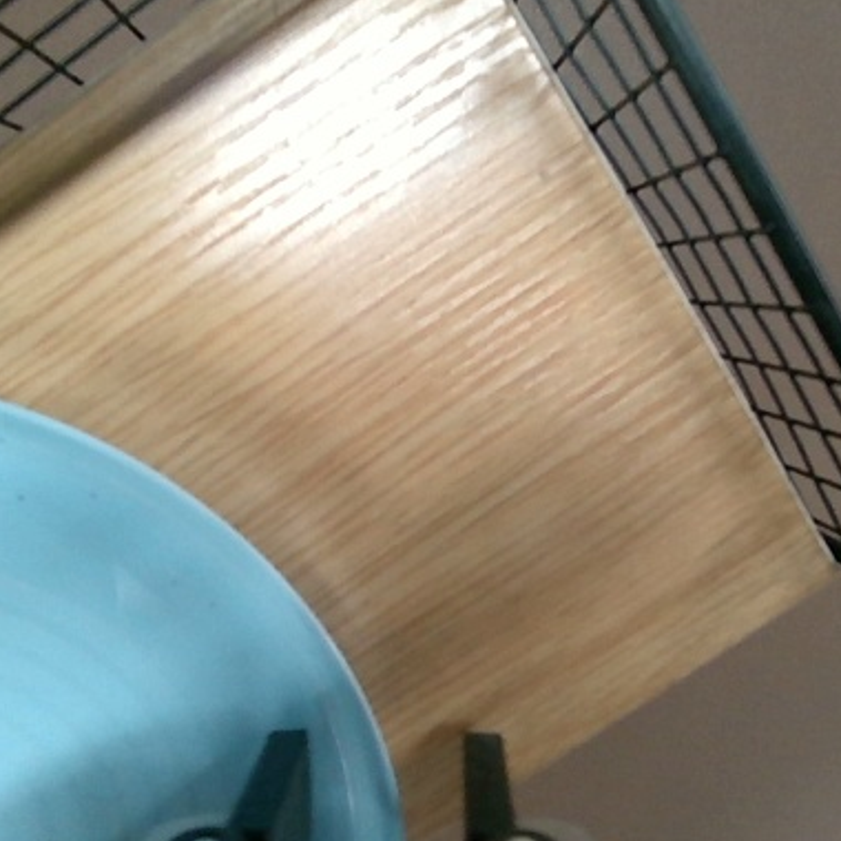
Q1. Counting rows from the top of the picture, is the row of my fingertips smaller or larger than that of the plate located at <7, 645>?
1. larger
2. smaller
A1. 1

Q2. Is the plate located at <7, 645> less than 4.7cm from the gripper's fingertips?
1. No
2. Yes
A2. 1

